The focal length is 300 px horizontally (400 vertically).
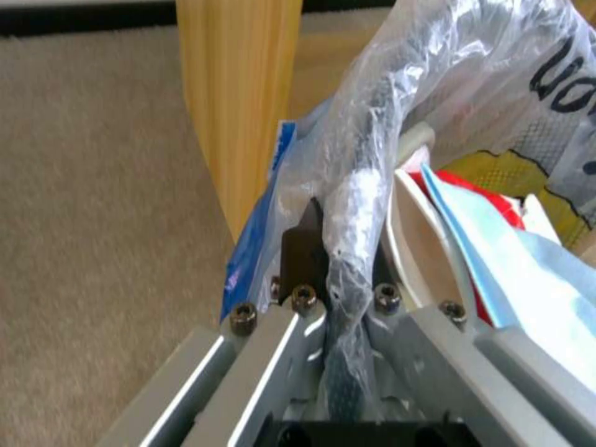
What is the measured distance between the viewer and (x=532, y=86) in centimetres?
15.4

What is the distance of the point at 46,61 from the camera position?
2.166 feet

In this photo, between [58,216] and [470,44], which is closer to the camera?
[470,44]

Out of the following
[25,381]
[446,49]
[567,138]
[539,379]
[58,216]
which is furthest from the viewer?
[58,216]

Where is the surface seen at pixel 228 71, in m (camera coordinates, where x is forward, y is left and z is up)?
(0.401, 0.091, 0.155)

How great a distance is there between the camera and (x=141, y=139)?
60.8 centimetres

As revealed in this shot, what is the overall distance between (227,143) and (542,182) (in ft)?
1.26

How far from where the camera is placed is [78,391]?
1.268 ft

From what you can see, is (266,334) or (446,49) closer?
(266,334)

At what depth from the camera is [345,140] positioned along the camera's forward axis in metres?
0.12

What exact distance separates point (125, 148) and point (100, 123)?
0.250ft

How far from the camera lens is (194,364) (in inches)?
3.02

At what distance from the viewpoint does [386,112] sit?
11.7cm

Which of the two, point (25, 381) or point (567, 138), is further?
point (25, 381)

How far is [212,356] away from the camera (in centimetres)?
8.1

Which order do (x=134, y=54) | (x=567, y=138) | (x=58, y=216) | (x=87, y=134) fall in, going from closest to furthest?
(x=567, y=138)
(x=58, y=216)
(x=87, y=134)
(x=134, y=54)

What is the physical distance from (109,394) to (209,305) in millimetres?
154

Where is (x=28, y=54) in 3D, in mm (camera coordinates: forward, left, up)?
(658, 590, 284)

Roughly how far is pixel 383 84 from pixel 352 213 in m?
0.04

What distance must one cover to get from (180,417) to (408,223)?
0.12 metres

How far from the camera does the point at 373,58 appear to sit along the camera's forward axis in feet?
0.42

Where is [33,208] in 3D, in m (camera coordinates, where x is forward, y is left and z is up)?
(0.490, 0.433, 0.021)

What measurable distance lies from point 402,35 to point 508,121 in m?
0.09
